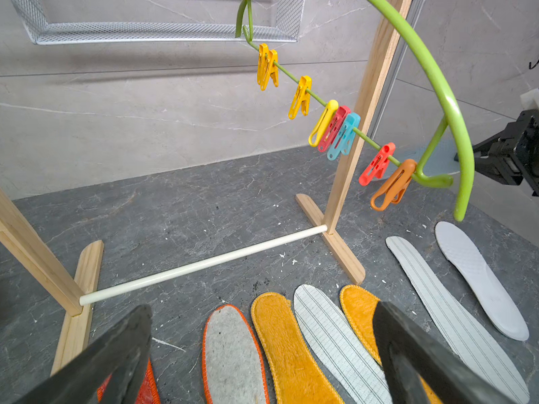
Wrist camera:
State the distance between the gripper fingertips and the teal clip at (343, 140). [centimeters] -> About 22.8 centimeters.
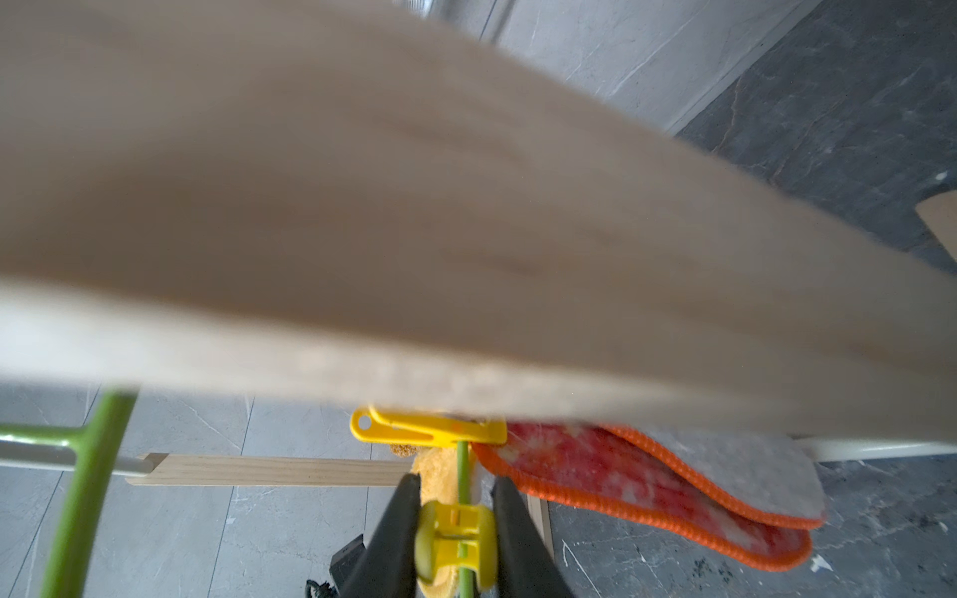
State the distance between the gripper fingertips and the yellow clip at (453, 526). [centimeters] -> About 1.1 centimeters.
